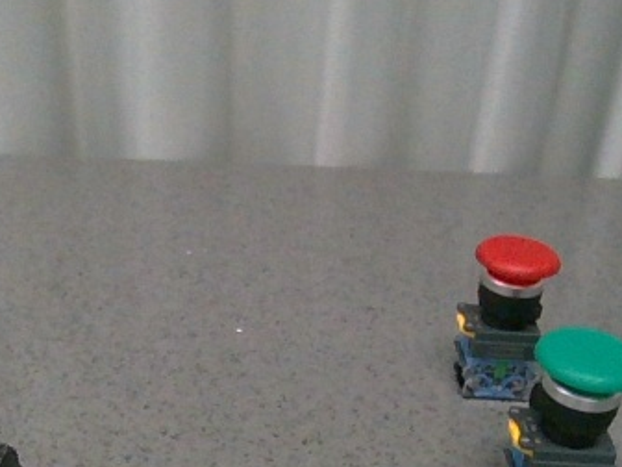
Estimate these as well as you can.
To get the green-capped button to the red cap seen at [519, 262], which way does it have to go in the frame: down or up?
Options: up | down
up
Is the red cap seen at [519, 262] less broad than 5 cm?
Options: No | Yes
Yes
